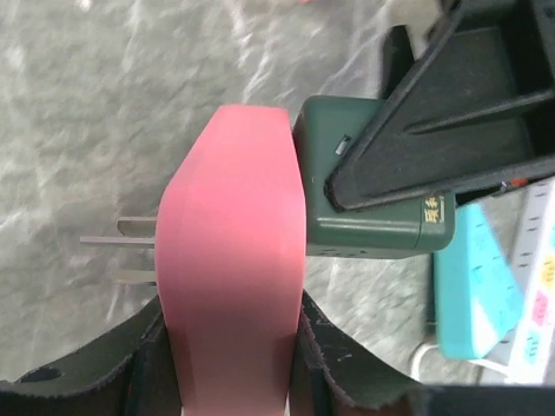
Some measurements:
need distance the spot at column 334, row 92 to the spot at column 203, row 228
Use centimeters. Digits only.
26.9
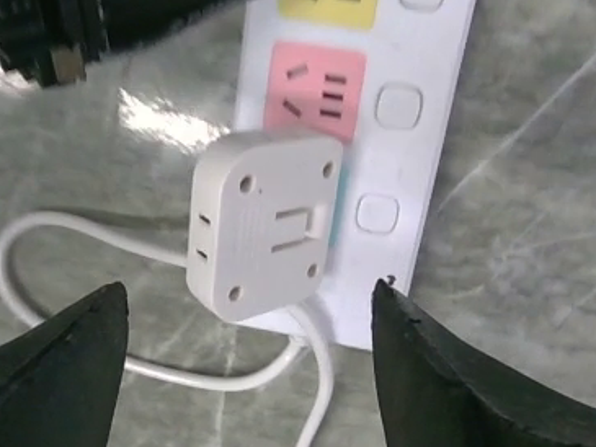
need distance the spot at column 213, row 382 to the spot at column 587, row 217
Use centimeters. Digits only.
18.8
